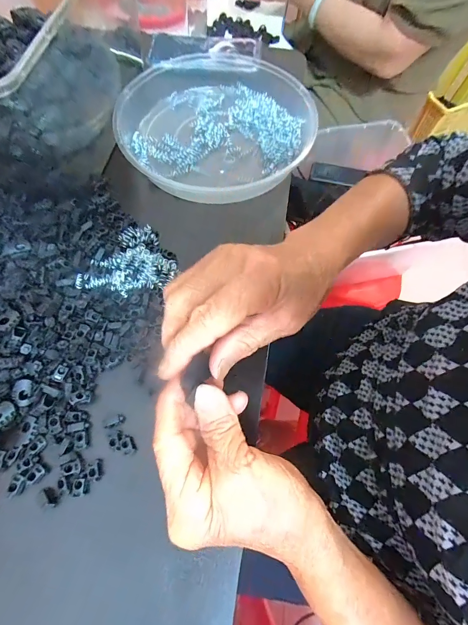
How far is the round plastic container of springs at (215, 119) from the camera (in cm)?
38.5
